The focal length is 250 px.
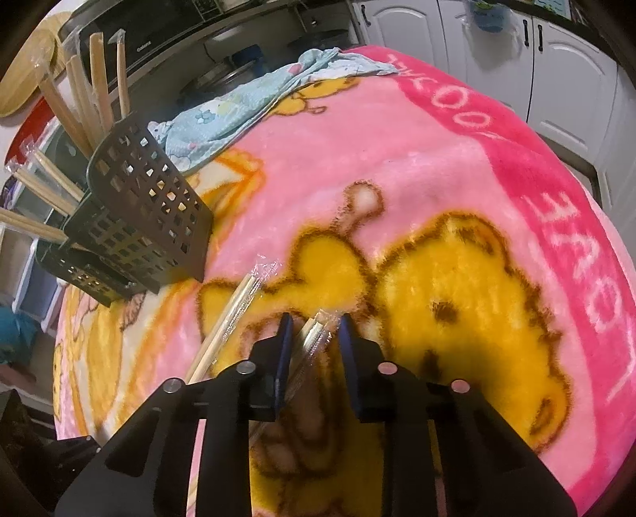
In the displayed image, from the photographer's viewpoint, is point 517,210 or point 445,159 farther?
point 445,159

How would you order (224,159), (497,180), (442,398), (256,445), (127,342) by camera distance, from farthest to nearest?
(224,159) > (127,342) > (497,180) > (256,445) > (442,398)

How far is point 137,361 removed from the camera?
153mm

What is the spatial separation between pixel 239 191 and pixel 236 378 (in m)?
0.172

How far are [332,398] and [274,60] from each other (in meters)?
1.387

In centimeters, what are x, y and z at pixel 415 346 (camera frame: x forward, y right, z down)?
(10.5, 4.7, 4.1)

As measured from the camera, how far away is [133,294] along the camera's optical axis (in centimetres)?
19.1

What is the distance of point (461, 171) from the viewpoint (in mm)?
135

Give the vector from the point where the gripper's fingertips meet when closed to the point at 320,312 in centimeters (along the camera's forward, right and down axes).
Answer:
(-0.1, 0.1, -0.9)

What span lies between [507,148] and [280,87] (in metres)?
0.305

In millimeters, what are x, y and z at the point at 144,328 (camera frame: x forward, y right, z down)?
(167, -148, 58)

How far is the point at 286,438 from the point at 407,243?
12.5cm

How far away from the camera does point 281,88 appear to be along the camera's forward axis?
287mm

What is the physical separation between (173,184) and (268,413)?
165 mm

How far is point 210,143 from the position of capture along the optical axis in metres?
0.259

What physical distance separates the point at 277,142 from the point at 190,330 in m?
0.192

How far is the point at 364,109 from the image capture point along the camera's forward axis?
21.3cm

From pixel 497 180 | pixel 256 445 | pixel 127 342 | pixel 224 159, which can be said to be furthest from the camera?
pixel 224 159

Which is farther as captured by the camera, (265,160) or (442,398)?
(265,160)

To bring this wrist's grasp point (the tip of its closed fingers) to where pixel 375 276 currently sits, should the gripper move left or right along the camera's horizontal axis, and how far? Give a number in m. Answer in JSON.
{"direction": "right", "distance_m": 0.031}

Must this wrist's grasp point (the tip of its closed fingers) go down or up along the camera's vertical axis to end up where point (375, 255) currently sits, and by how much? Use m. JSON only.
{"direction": "up", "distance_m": 0.039}

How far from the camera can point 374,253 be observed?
0.443ft

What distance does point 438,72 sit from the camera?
224 mm

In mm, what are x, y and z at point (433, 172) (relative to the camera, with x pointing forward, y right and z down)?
(141, 78, -59)

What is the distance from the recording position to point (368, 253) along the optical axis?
136mm

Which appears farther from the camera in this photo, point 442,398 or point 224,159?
point 224,159

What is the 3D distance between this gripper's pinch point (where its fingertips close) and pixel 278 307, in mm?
26
